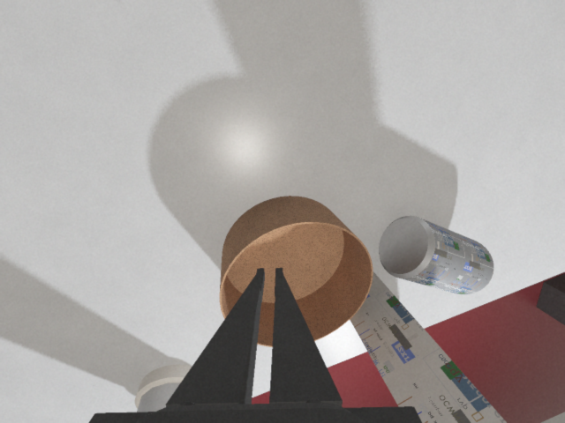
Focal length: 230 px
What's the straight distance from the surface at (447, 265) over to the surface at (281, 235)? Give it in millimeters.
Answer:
179
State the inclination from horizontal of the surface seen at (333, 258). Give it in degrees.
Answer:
0
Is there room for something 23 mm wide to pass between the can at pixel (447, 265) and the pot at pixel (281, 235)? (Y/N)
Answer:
Y
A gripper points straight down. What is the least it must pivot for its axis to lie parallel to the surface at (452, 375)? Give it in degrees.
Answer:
0
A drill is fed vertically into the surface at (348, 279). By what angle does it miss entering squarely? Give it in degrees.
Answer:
90
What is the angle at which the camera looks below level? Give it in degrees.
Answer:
64
